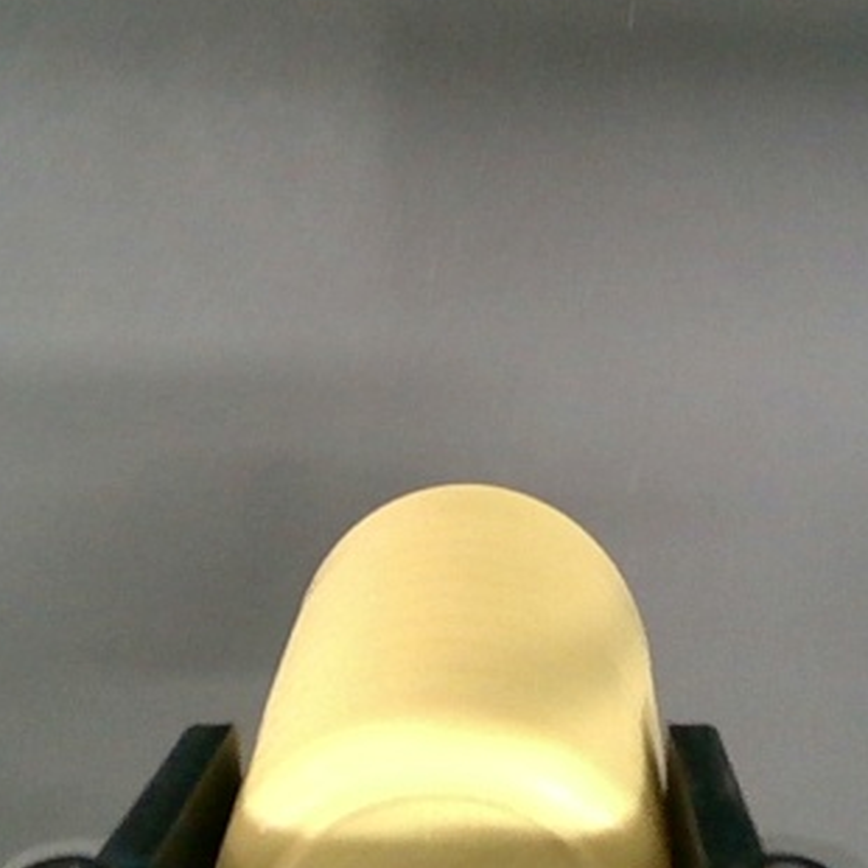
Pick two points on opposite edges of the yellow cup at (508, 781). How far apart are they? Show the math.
True size ≈ 5.4 cm
Edge pixels: (247, 781), (659, 781)
Size in pixels = 659 - 247 = 412 px
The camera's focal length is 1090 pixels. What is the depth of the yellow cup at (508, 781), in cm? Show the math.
Distance = focal length × true size / size in pixels = 1090 × 5.4 / 412 = 14.3 cm
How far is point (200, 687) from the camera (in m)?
0.44
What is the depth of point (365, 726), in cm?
13.7
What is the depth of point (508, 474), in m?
0.41
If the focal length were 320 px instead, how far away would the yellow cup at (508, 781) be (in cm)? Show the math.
Distance = focal length × true size / size in pixels = 320 × 5.4 / 412 = 4.2 cm
